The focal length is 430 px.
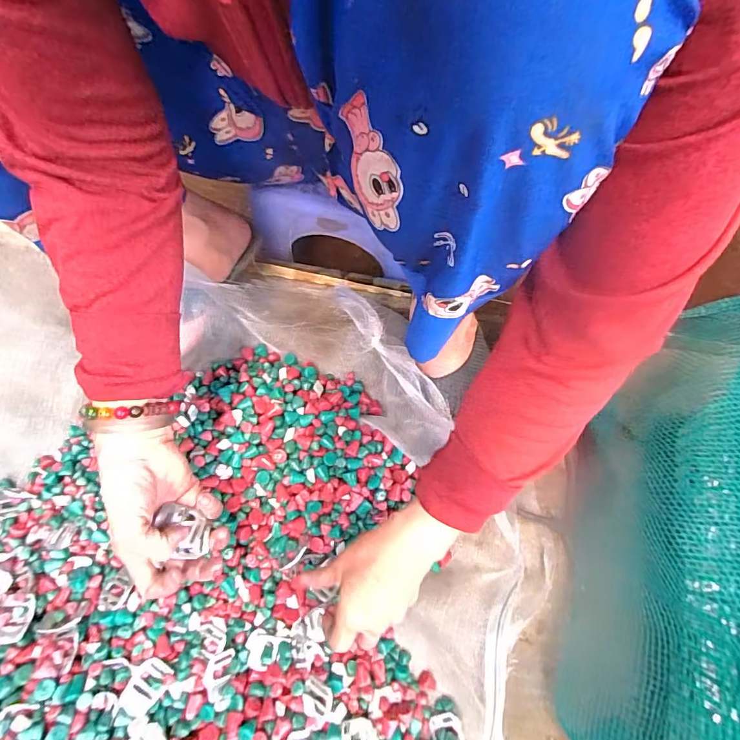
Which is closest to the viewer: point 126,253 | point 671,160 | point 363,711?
point 671,160

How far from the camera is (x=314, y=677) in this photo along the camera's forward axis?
383 mm

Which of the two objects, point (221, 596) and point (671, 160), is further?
point (221, 596)

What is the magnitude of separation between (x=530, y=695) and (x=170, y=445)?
1.350ft

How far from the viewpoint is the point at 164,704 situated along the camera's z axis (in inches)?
14.48

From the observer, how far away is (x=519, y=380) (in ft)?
0.92

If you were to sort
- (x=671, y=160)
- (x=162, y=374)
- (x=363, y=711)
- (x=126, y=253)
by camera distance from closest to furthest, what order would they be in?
(x=671, y=160) < (x=126, y=253) < (x=162, y=374) < (x=363, y=711)

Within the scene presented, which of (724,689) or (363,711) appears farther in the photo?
(363,711)

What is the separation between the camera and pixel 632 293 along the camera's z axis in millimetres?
225

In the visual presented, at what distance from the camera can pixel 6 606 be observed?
0.38 metres

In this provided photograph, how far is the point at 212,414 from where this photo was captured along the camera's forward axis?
45.7cm

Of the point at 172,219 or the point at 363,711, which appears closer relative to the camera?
the point at 172,219

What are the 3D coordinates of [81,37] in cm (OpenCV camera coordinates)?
(-14.9, -17.1, 22.0)

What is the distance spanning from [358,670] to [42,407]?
45.2 centimetres

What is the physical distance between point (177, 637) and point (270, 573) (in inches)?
3.75

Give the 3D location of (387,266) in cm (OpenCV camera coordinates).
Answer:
(2.2, -13.3, 54.8)

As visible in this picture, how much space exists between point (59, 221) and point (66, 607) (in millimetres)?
343

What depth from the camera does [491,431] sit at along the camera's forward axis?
299 millimetres

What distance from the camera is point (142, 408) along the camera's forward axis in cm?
32.6

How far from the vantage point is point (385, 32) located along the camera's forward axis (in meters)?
0.12

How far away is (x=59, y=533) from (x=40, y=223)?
0.31 m

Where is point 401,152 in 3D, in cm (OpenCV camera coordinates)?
(1.1, -7.5, 14.8)

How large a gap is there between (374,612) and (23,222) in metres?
0.43
